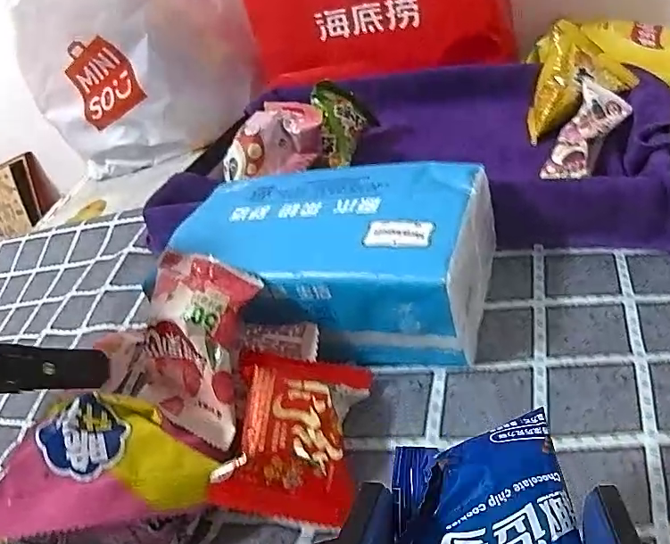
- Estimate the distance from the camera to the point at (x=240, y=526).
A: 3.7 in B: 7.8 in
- B
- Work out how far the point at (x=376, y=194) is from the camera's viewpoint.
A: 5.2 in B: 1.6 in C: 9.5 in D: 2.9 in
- C
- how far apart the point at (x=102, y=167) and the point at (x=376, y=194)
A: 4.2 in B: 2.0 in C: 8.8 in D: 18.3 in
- D
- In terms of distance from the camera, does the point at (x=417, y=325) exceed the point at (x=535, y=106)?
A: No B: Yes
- A
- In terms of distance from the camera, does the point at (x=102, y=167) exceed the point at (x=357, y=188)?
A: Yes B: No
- A
